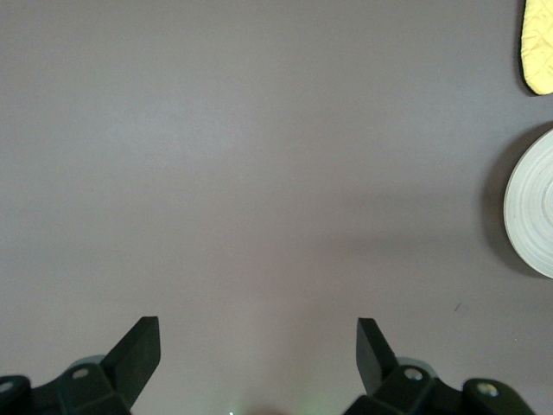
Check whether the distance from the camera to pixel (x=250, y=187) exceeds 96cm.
No.
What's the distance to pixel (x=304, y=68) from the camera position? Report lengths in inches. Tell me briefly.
Pixel (x=304, y=68) is at a depth of 23.4in.
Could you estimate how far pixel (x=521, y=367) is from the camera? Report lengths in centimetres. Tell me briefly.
The distance between the lens and pixel (x=521, y=367) is 67.8cm.
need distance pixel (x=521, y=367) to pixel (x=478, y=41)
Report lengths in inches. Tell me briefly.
The segment joining pixel (x=521, y=367) and pixel (x=478, y=41) has a length of 25.1in.
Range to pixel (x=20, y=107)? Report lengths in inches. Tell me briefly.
Looking through the camera, pixel (x=20, y=107) is about 24.3in away.
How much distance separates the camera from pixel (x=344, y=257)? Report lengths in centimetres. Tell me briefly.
Pixel (x=344, y=257) is at a depth of 64.9cm.
